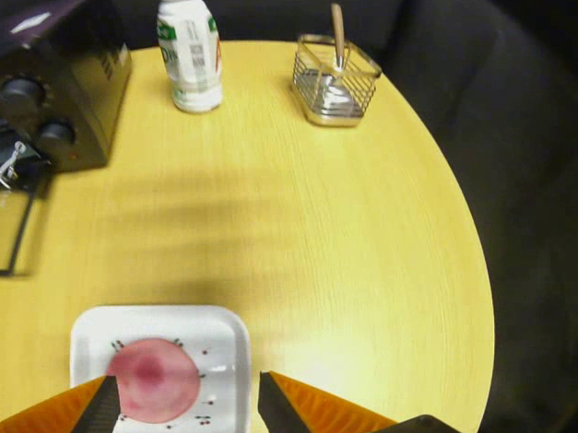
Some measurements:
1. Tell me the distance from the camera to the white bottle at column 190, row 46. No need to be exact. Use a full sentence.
Seen from the camera, the white bottle at column 190, row 46 lies at a depth of 249 millimeters.
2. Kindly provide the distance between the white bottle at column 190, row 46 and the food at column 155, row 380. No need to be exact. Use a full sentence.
From the white bottle at column 190, row 46 to the food at column 155, row 380 it is 357 millimeters.
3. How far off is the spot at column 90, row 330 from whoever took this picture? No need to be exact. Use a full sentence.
Seen from the camera, the spot at column 90, row 330 lies at a depth of 202 millimeters.
